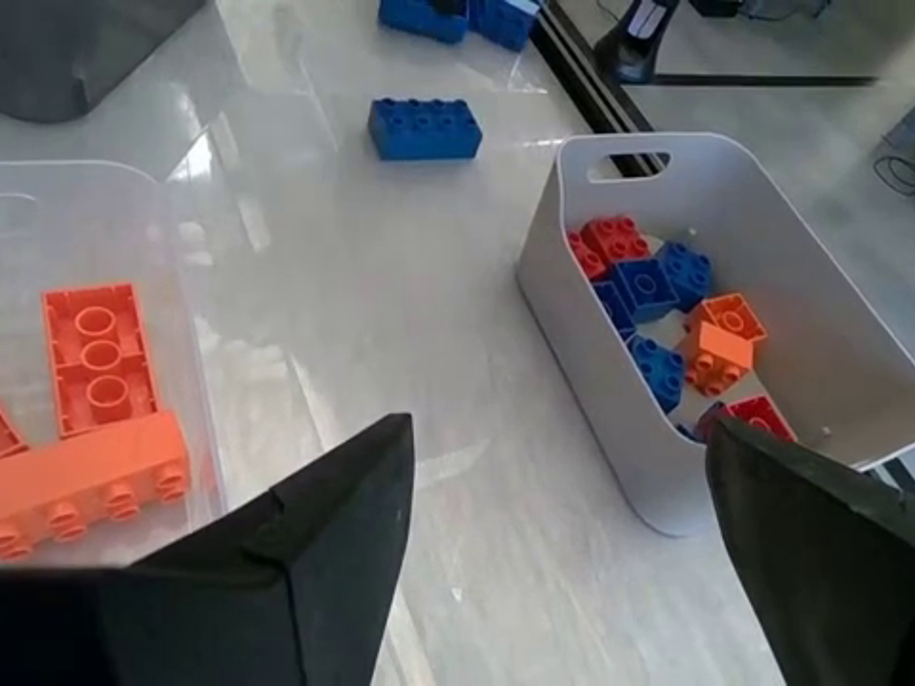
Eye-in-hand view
If the gripper were lined up over the blue block at (424, 130) but meant to reach the orange block at (29, 498), which way should it shift in the image, right or left? Left
If the photo were rotated a quarter turn clockwise, would the orange block at (29, 498) end up nearer the top or bottom? Top
Pushing it toward the image centre, which direction does the small white bin at (847, 383) go: left or right? Left
Suppose I flip the picture like a mirror. Where does the blue block at (424, 130) land relative to the red block at (614, 239): right or left? Right
From the point of view of a person staring straight into this camera, is the small white bin at (847, 383) toward their right or left? Left
If the red block at (614, 239) were nudged away from the picture's centre line, which way would it travel, right or left? Right
